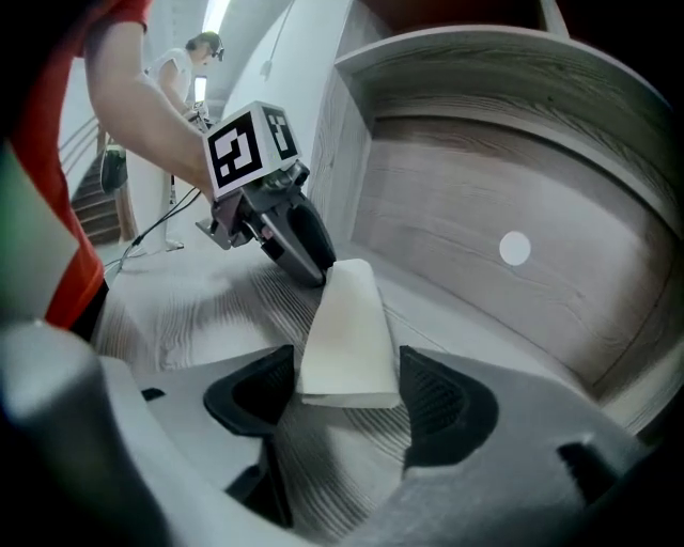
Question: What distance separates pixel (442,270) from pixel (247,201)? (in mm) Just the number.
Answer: 301

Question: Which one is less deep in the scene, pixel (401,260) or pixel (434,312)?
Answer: pixel (434,312)

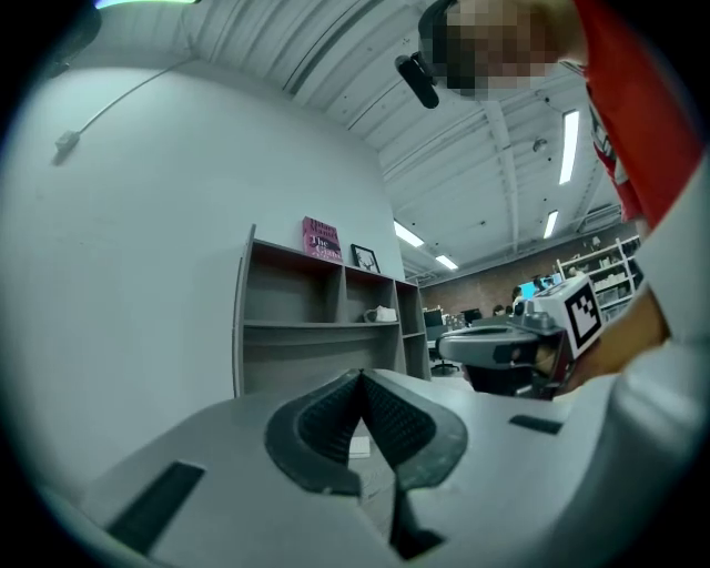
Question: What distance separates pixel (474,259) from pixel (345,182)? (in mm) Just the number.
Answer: 4905

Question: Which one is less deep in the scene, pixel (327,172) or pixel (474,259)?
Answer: pixel (327,172)

